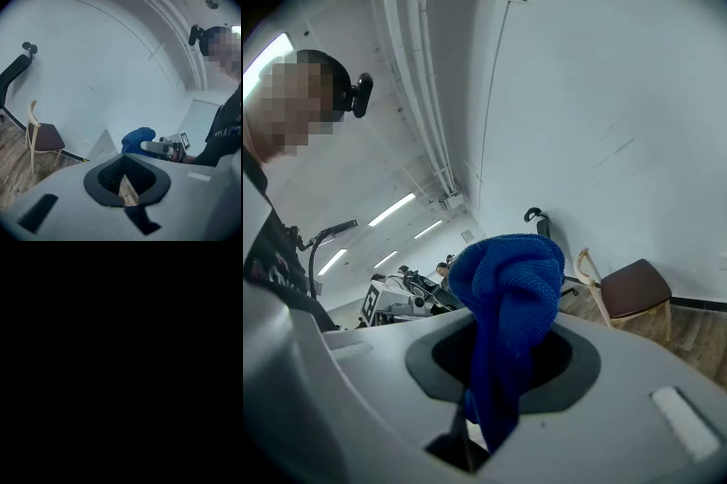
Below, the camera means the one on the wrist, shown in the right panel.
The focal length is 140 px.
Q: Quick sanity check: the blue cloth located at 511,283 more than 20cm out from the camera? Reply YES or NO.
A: NO
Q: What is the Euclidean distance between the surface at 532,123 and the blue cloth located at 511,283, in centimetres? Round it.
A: roughly 119cm
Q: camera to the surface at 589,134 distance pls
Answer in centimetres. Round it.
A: Roughly 51cm from the viewpoint.
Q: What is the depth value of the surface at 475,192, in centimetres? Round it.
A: Looks like 322cm.
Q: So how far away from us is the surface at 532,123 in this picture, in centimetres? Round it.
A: The depth is 81cm.
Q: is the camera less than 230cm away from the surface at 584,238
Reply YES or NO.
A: YES
